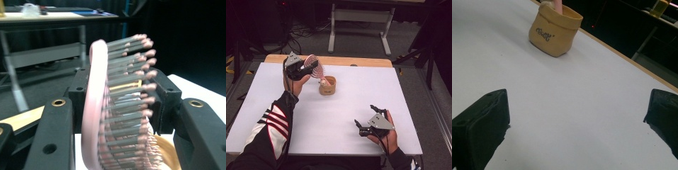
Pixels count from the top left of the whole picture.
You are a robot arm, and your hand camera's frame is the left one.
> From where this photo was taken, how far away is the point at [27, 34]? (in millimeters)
1594 mm
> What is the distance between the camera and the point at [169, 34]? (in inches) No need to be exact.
48 in
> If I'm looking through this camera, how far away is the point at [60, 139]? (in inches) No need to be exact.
2 in
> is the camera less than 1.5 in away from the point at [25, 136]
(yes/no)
no
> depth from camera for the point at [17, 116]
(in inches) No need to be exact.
13 in
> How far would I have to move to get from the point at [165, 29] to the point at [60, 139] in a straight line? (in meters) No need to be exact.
1.35 m
